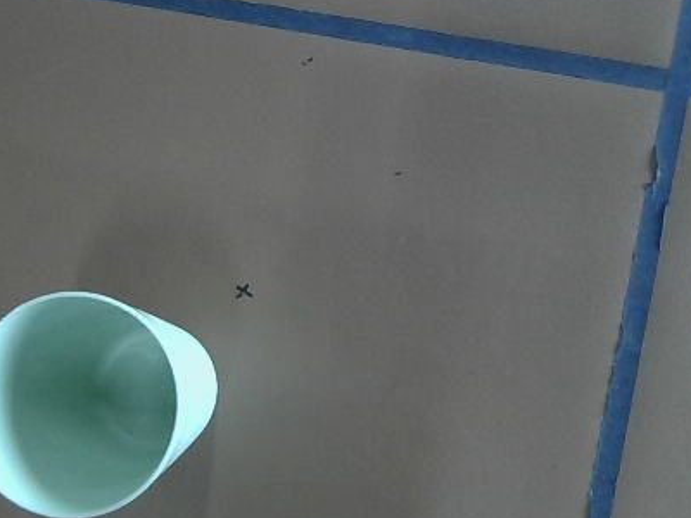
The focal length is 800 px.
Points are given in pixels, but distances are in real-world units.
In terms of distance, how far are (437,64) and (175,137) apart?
4.75 inches

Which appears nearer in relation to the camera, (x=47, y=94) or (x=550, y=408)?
(x=550, y=408)

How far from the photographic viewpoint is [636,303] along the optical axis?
33.0cm

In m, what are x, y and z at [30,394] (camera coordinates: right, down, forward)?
(-0.121, 0.052, 0.307)

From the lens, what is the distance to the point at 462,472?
33.1 cm

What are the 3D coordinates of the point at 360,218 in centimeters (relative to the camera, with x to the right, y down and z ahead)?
(0.6, -1.8, 34.7)

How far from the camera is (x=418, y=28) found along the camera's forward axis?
1.156 ft

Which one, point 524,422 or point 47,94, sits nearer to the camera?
point 524,422

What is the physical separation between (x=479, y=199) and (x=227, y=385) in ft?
0.444

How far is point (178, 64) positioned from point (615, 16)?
0.193 m

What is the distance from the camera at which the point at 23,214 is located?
14.36 inches

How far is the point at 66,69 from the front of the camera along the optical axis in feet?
1.211

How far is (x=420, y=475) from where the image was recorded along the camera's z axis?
1.092 feet

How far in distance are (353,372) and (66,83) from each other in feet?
0.608

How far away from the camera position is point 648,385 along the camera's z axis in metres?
0.326

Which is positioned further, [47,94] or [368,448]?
[47,94]

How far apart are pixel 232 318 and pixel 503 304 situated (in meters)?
0.117

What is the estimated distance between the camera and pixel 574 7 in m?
0.345

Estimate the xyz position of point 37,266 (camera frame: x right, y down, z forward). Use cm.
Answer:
(-13.9, 0.4, 36.2)

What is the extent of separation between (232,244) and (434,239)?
8.9cm

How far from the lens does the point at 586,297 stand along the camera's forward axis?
1.091 feet
